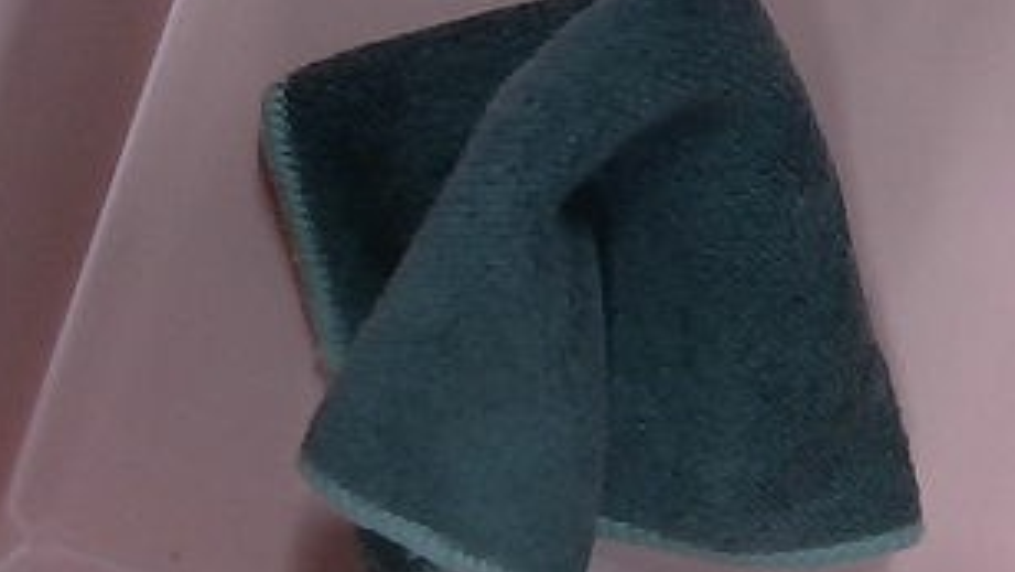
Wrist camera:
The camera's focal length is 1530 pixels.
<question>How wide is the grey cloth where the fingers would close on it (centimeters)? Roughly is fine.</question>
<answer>about 10 cm</answer>
